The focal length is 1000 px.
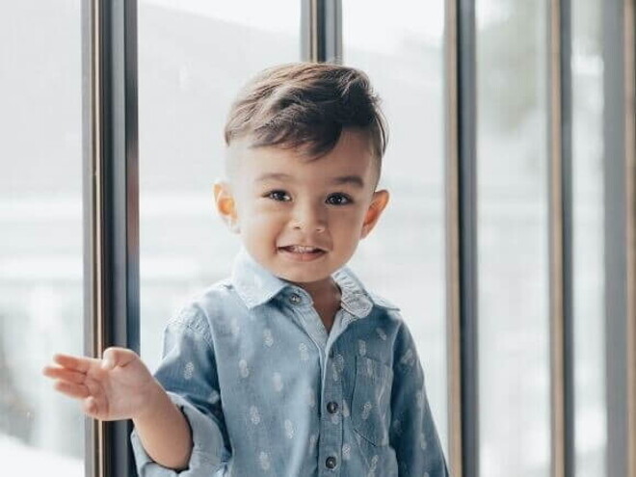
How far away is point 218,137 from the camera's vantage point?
1.79 metres

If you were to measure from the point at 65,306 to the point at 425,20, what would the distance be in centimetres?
126

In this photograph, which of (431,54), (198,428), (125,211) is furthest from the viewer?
(431,54)

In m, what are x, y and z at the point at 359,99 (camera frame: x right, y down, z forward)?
(0.06, -0.19, 1.40)

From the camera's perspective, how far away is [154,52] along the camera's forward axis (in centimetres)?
167

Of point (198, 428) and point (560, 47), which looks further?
point (560, 47)

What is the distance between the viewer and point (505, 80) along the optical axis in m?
2.62

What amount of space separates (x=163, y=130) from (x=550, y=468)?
1554 mm

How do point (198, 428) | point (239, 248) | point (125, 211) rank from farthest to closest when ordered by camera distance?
point (239, 248), point (125, 211), point (198, 428)

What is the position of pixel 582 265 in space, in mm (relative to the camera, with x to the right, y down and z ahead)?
(708, 72, 2689)

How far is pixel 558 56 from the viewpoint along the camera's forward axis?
2631 millimetres

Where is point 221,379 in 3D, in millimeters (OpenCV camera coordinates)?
(-126, 184, 1312)

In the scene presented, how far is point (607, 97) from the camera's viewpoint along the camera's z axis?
261 centimetres

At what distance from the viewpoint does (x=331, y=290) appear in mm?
1435

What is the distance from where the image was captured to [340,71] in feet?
4.68

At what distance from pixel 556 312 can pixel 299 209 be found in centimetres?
148

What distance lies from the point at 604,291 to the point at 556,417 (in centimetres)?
36

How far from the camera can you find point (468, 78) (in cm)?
244

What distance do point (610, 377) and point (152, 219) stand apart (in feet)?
4.86

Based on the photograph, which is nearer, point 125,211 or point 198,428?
point 198,428

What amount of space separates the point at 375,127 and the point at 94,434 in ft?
2.04

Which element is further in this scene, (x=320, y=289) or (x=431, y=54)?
(x=431, y=54)

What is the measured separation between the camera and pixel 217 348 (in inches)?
51.8
